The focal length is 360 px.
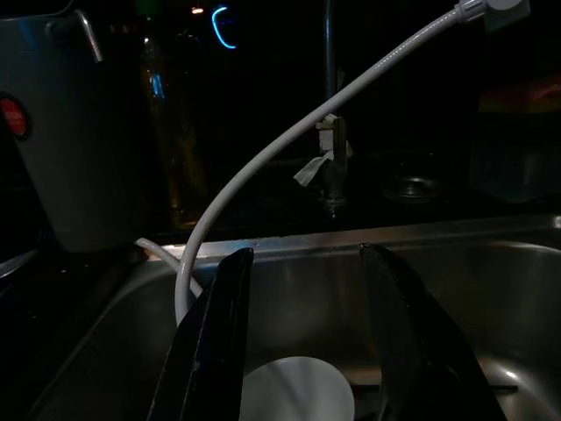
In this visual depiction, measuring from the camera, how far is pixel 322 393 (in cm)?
40.0

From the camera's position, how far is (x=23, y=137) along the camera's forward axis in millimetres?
348

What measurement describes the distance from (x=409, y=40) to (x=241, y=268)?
0.272 meters

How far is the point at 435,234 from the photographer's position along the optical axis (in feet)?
1.330

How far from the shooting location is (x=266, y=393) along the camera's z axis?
407 millimetres

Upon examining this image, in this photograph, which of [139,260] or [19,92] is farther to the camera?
[139,260]

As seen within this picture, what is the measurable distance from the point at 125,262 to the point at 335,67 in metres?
0.323

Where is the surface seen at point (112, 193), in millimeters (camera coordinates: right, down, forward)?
(-182, -8, 386)

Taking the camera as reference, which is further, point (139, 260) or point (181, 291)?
point (139, 260)

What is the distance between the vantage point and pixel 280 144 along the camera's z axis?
308mm

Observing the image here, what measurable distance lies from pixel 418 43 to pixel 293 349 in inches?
14.42

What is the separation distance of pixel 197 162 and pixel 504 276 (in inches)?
14.85

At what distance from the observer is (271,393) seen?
0.407 meters

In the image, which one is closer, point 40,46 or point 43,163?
point 40,46

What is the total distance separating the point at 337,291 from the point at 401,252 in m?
0.088

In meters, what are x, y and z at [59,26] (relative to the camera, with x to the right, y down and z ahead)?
(-0.193, -0.153, 0.311)

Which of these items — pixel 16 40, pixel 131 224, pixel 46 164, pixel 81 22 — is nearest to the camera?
pixel 81 22

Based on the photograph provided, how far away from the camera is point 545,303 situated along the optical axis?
14.61 inches

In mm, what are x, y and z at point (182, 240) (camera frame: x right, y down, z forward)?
(-116, 48, 426)

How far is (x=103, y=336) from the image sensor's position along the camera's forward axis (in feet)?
1.089

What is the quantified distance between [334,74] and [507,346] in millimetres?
377

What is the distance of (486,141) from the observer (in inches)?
16.53

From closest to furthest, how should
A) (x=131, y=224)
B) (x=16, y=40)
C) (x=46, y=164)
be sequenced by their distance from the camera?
(x=16, y=40) < (x=46, y=164) < (x=131, y=224)
